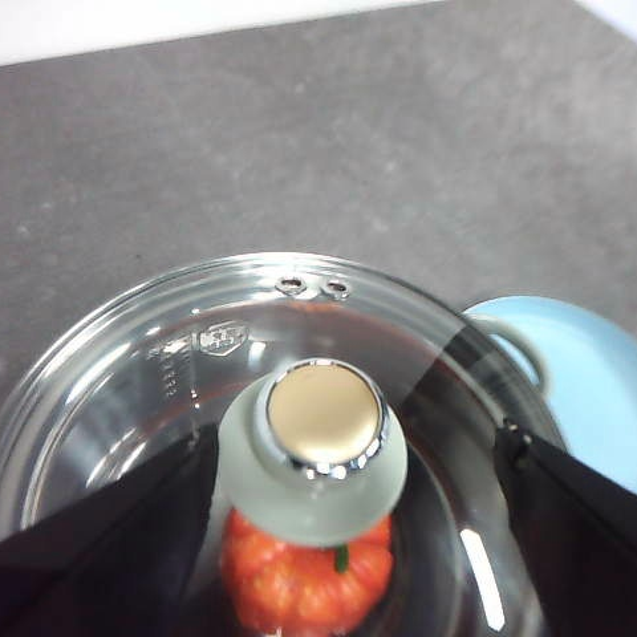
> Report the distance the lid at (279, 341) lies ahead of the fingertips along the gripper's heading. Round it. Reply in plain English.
Something like 18 centimeters.
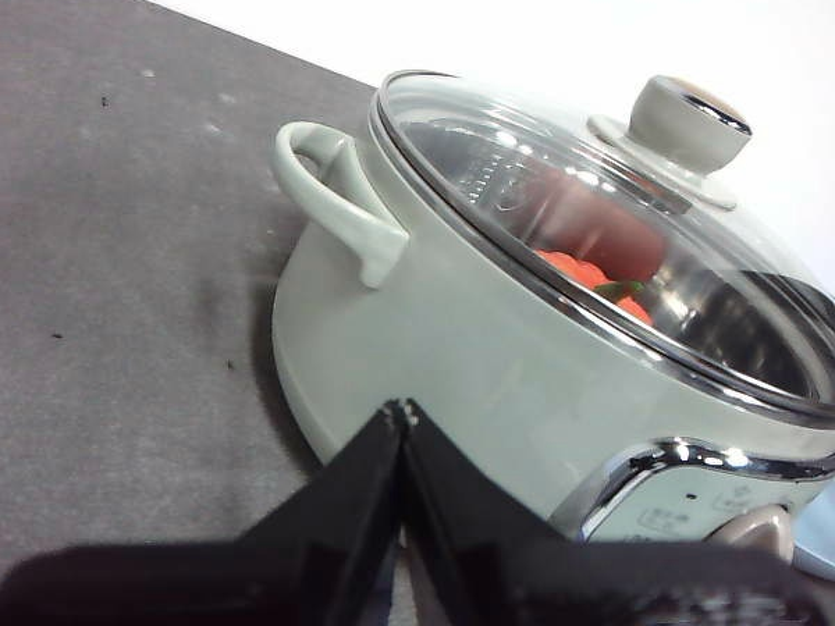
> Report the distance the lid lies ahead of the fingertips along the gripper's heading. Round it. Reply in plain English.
Something like 25 centimeters.
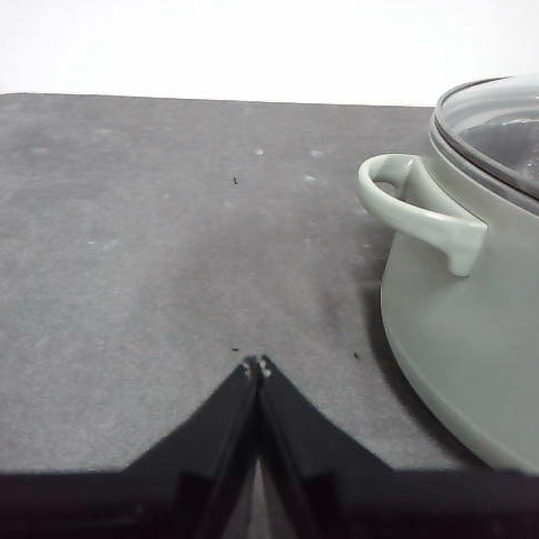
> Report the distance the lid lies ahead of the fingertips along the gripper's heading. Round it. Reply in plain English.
Something like 20 centimeters.
